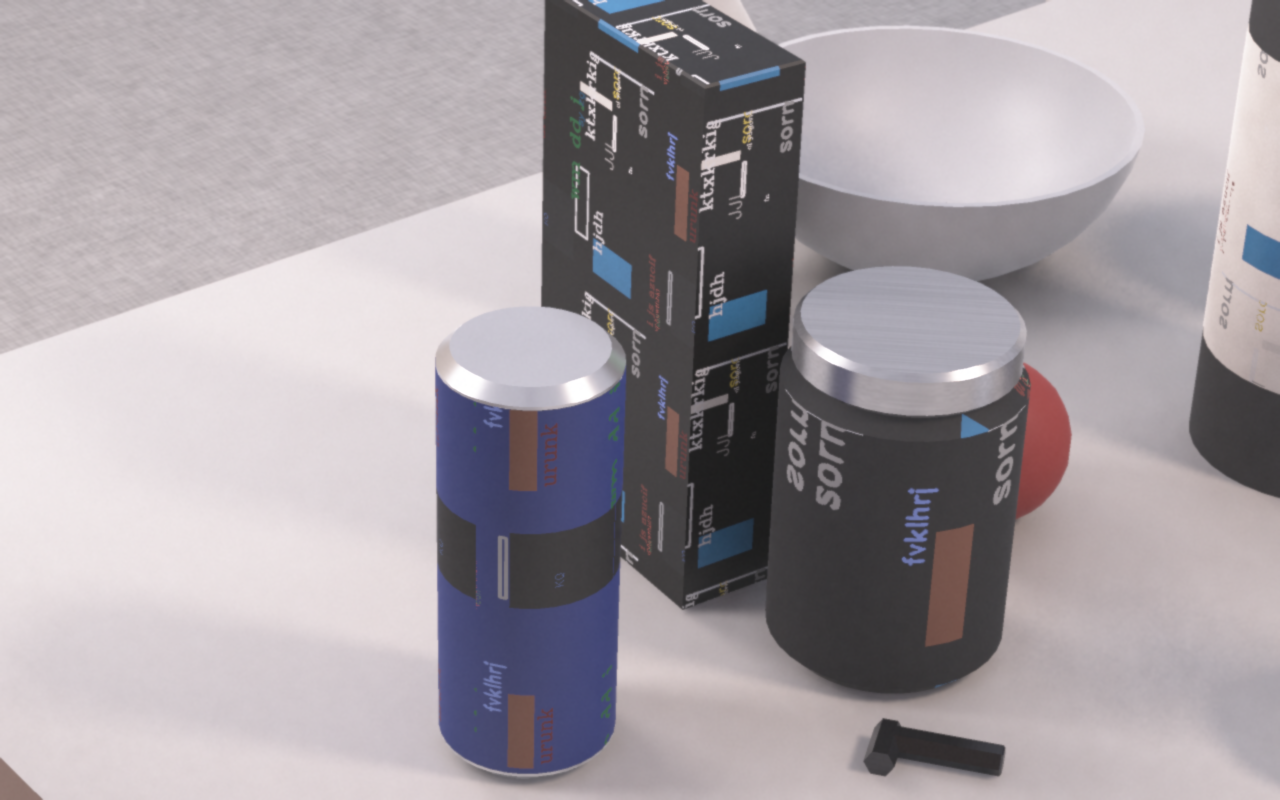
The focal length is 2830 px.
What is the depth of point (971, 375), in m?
0.82
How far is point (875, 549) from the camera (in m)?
0.84
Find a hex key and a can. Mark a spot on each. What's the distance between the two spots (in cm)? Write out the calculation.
Hex key: pixel (930, 750), depth ≈ 84.1 cm
Can: pixel (528, 538), depth ≈ 78.6 cm
Gap across the image ≈ 13.4 cm
Depth gap = 84.1 − 78.6 = 5.5 cm
Distance = √(gap across the image² + depth gap²) = √(13.4² + 5.5²) = 14.5 cm
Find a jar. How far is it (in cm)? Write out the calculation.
Location: (896, 478)
Opposite edges: (870, 691), (917, 267)
Span in pixels = √((917 − 870)² + (691 − 267)²) = 427 px
Real span ≈ 13.1 cm
Depth = focal length × real span / span in pixels = 2830 × 13.1 / 427 = 86.8 cm
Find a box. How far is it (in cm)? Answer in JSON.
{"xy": [678, 263], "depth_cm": 85.4}
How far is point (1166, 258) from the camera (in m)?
1.13
